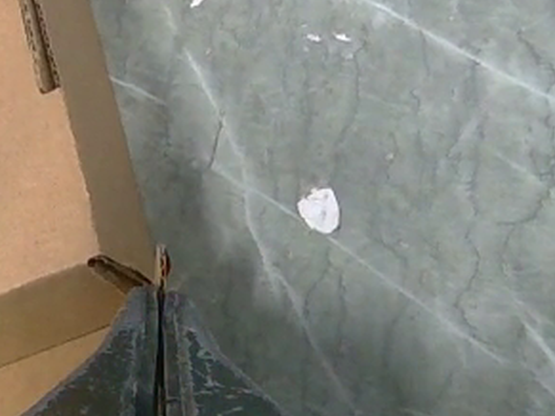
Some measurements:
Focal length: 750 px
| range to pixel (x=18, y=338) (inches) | 5.8 |
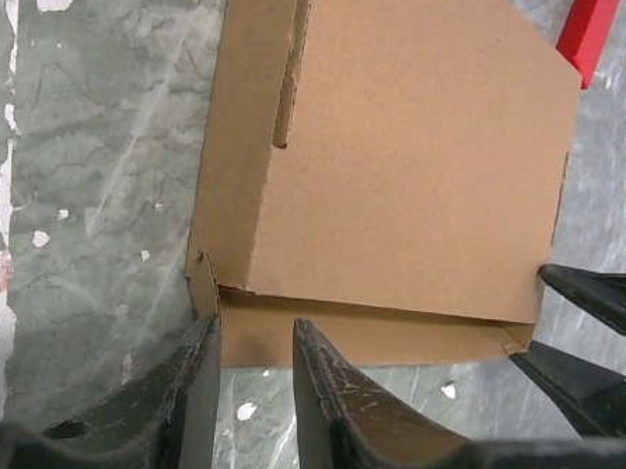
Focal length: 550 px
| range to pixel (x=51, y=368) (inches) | 5.5 |
